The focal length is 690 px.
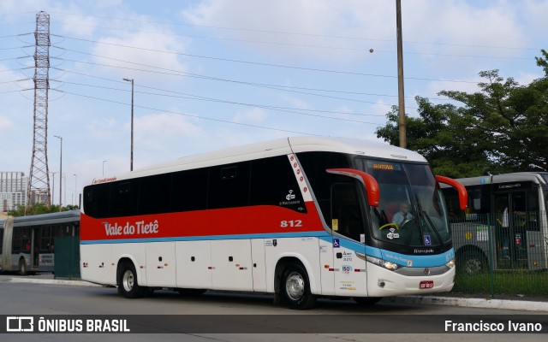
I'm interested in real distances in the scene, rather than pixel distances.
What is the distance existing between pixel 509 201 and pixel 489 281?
5609 millimetres

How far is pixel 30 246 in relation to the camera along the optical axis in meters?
37.4

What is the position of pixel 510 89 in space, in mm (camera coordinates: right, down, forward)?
(11136, -3846, 32625)

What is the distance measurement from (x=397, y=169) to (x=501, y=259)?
12.4 feet

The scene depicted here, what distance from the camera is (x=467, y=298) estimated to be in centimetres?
1561

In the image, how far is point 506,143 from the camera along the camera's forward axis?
1261 inches

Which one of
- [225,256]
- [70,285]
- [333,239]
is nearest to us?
[333,239]

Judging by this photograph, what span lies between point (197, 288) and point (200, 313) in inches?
100

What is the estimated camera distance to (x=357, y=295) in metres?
13.6

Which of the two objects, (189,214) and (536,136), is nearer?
(189,214)

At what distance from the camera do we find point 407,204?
14.0 m

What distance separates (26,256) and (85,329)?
2711 cm

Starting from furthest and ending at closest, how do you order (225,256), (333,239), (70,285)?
(70,285)
(225,256)
(333,239)

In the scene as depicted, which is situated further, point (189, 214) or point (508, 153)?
point (508, 153)

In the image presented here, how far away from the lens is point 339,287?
13.9 m

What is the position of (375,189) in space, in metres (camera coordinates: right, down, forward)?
(1.86, 0.34, 12.73)

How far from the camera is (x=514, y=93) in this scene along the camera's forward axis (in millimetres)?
31891

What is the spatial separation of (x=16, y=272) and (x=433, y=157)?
24.6 m

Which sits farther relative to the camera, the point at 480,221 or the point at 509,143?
the point at 509,143

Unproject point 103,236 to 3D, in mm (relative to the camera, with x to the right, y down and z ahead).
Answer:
(-5168, 1982, 20984)

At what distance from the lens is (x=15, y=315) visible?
49.1 feet

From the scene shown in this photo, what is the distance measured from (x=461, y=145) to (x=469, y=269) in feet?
56.5

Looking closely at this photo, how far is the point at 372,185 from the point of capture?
12.8m
